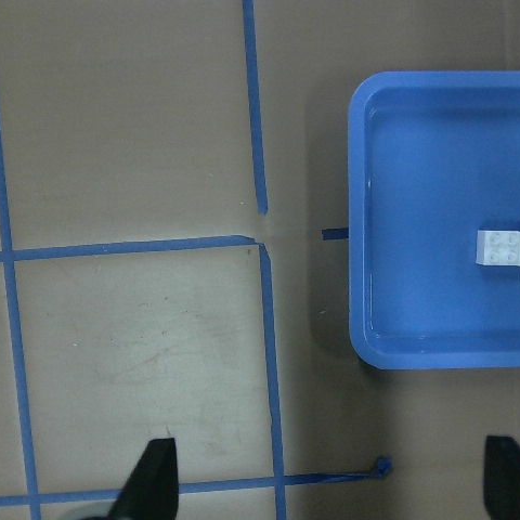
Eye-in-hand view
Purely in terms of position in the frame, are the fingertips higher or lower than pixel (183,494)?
In the frame, the fingertips appear higher than pixel (183,494).
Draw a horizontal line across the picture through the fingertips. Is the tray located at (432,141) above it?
Yes.
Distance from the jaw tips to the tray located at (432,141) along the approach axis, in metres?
0.330 metres from the fingertips.
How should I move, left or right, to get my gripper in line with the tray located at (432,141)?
Right for the tray located at (432,141).
